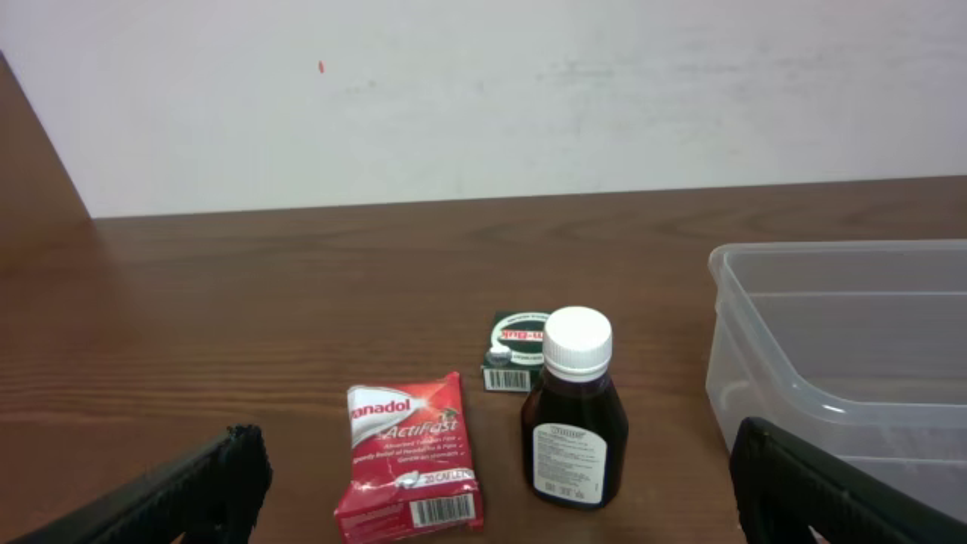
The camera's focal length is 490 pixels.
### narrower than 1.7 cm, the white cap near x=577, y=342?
no

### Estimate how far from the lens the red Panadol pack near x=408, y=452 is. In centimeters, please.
25.1 cm

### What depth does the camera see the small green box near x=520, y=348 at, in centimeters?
33.1 cm

